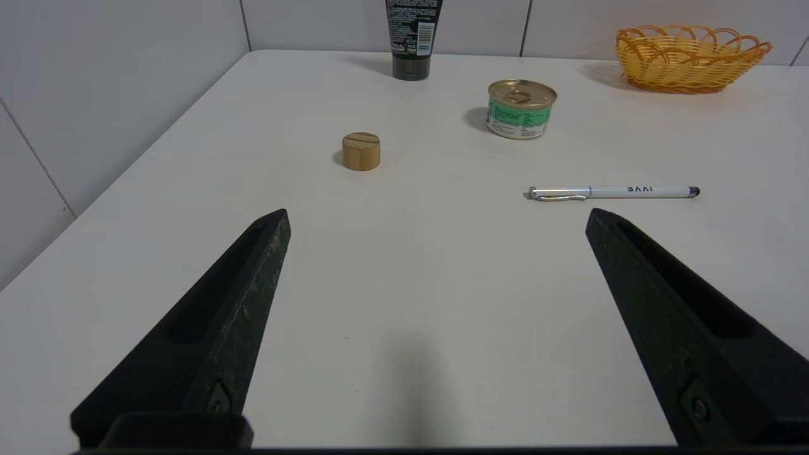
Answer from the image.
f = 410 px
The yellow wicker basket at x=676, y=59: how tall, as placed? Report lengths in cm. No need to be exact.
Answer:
5
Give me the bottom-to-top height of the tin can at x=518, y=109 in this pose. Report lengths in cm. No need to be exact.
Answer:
4
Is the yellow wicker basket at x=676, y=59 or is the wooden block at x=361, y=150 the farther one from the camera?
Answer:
yellow wicker basket
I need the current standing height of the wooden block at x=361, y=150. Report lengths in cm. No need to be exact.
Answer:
2
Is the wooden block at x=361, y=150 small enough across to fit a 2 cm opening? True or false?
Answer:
false
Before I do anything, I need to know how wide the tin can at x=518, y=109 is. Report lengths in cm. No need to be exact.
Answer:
6
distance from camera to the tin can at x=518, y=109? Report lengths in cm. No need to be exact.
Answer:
38
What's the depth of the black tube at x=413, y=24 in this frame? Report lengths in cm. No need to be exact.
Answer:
47
